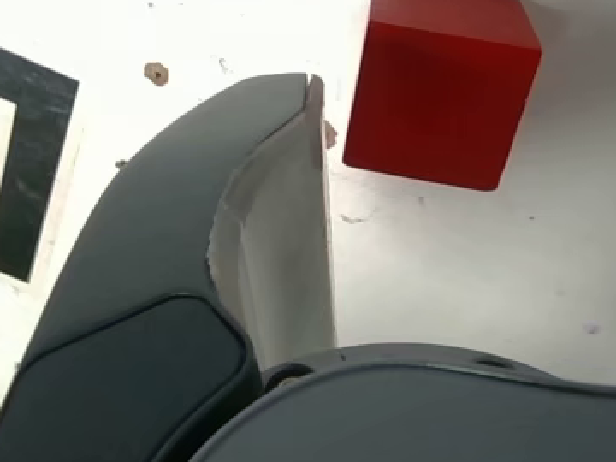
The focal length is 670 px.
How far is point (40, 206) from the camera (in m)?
0.241
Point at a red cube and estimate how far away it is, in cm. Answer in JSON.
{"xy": [440, 81], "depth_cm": 15.6}
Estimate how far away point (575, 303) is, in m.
0.235
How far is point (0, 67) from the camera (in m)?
0.214
